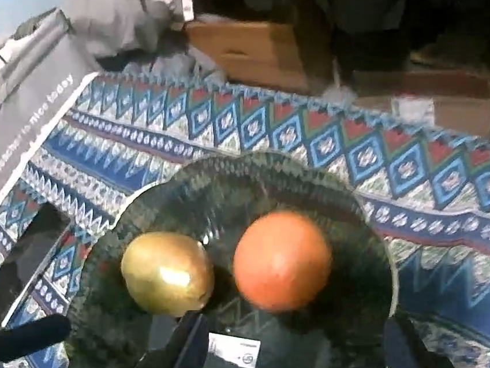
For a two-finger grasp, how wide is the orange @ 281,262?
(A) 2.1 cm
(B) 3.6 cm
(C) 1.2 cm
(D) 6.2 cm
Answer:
(D)
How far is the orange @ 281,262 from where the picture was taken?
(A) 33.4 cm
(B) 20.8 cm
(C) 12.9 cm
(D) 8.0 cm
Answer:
(B)
